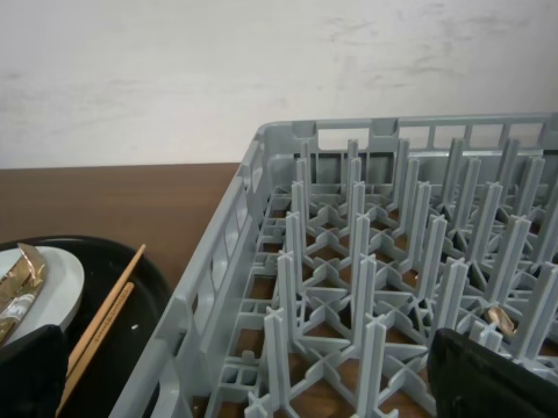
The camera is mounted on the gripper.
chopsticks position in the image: (104, 314)
